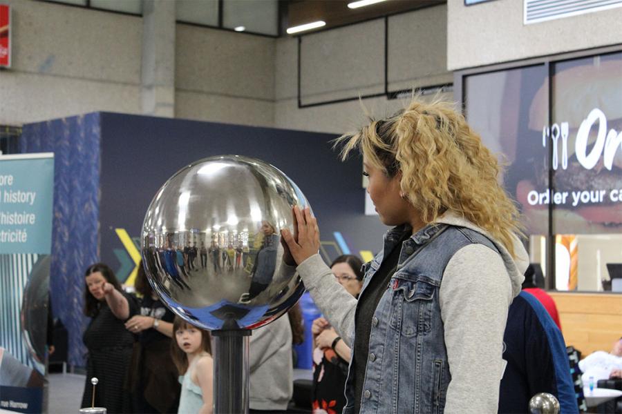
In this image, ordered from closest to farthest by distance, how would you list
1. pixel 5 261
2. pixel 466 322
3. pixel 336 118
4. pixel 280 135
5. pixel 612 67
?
pixel 466 322
pixel 5 261
pixel 612 67
pixel 280 135
pixel 336 118

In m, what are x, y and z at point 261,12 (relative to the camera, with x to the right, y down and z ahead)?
(-0.88, -3.48, 15.81)

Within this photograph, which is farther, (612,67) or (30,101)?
(30,101)

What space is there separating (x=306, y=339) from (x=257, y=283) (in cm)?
931

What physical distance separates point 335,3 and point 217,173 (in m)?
13.6

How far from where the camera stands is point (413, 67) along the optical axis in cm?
1380

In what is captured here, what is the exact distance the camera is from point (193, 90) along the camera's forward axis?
1497 cm

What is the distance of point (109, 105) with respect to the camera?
45.8 feet

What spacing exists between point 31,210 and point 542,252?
391 centimetres

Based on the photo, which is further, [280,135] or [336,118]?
[336,118]

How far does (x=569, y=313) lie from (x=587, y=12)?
2.21m

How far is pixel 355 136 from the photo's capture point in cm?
157

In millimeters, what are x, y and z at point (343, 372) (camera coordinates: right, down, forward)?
(131, 662, 3537)

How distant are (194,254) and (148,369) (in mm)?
3399

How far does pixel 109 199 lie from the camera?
10523 millimetres

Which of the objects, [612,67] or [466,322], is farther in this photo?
[612,67]

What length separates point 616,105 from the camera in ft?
21.1

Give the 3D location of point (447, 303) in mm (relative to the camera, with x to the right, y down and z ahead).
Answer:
(218, 154, 1409)

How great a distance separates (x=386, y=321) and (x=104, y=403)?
146 inches

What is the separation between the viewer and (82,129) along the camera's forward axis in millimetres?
10766

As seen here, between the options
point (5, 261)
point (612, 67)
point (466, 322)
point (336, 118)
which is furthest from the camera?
point (336, 118)

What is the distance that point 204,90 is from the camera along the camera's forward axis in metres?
15.2

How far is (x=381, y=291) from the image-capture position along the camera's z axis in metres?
1.59
